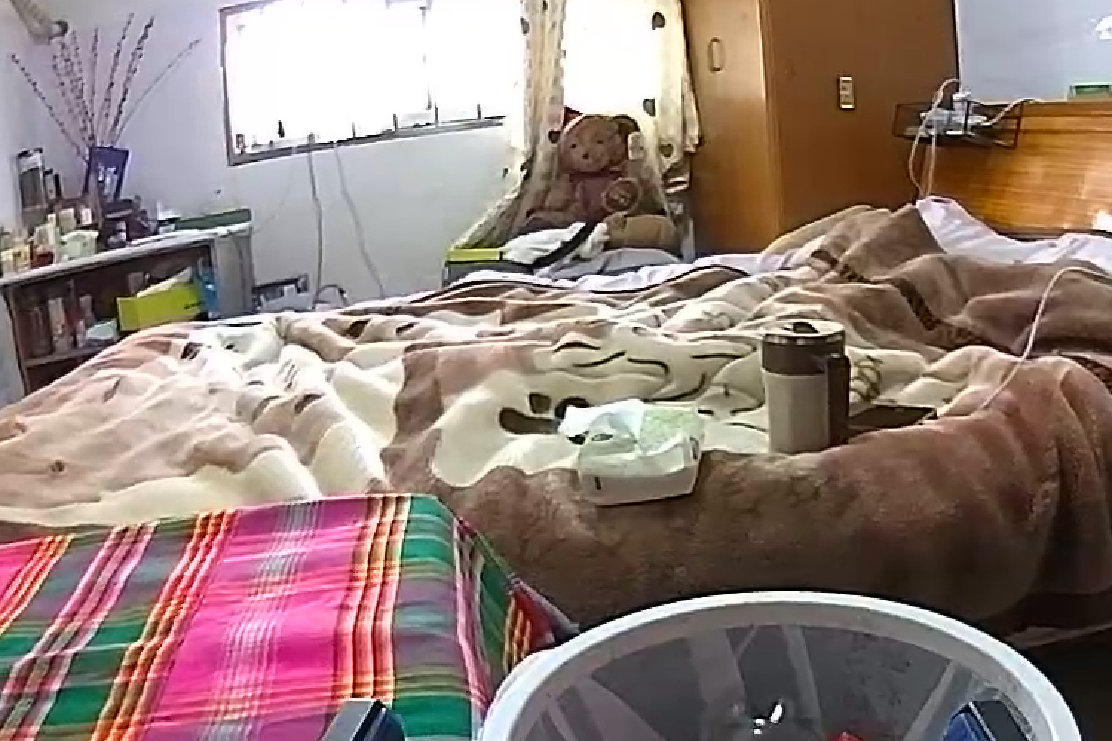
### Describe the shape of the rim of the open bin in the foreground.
Round

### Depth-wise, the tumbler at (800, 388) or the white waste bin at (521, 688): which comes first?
white waste bin

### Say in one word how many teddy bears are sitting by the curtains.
One

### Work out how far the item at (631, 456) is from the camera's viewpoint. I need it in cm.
78.2

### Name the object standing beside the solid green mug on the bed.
The mug on the bed isn't green but brown and beige, and a pack of tissues or wipes is near it.

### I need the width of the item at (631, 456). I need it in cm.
11.4

